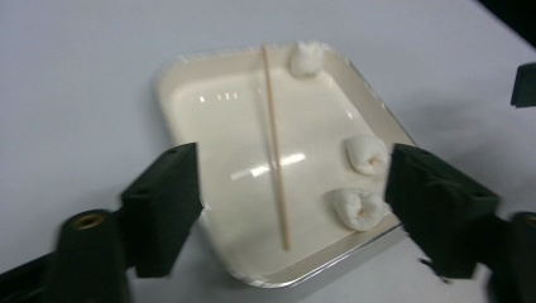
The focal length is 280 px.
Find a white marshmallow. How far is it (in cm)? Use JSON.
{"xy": [365, 145], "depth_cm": 18.0}
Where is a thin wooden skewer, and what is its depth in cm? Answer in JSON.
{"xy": [280, 191], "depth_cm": 16.6}
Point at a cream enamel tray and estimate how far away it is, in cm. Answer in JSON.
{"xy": [330, 110], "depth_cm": 21.2}
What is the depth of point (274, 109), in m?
0.200
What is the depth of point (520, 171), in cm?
23.1
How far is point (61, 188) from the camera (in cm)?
13.9
